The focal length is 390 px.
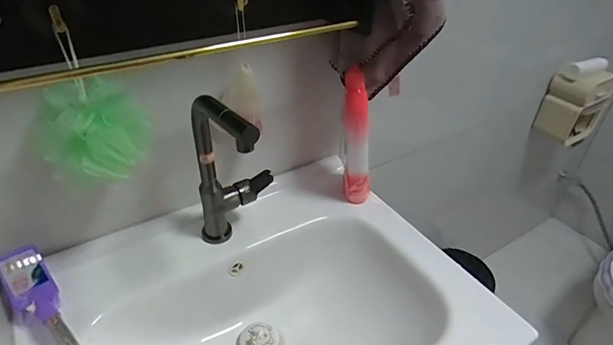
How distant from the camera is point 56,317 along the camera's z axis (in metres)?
0.504

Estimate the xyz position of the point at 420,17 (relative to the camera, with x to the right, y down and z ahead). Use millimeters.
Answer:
(195, -265, 672)

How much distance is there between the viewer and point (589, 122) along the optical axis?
53.56 inches

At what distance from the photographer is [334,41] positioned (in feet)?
2.227

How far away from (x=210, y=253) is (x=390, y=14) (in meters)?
0.488

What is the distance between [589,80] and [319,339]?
134.1 cm

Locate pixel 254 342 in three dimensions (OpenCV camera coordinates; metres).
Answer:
(-0.088, 0.287, 0.666)

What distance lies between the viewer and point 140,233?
26.49 inches

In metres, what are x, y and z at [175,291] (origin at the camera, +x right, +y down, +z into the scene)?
(-0.214, 0.194, 0.640)

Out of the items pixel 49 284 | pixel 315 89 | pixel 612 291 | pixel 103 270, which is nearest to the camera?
pixel 49 284

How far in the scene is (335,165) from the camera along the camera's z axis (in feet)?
2.906

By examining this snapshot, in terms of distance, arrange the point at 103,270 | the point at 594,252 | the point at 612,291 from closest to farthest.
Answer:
the point at 103,270 < the point at 612,291 < the point at 594,252

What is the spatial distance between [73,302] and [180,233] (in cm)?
18.5

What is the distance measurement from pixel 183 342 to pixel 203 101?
1.237 ft

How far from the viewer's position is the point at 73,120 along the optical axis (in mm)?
449

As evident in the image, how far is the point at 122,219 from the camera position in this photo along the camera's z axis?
2.189ft

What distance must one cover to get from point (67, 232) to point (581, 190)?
7.968ft

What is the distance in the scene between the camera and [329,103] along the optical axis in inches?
31.36

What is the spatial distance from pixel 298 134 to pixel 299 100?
8.2cm

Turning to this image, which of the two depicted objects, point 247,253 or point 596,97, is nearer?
point 247,253

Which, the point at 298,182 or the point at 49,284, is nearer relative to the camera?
the point at 49,284

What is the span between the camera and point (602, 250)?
2339 millimetres

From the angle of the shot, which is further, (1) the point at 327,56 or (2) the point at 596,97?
(2) the point at 596,97
